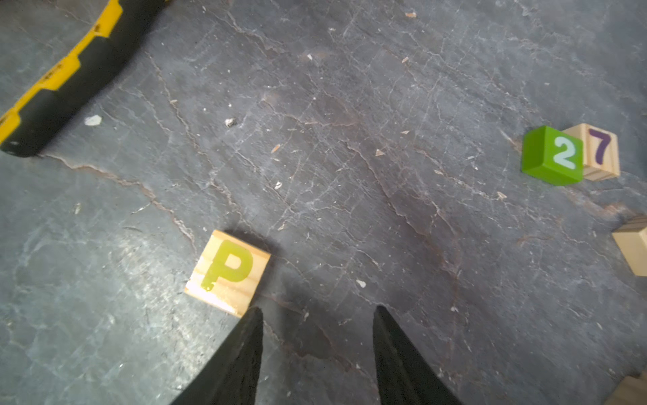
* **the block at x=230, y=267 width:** 29 mm
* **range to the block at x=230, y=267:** 108 mm
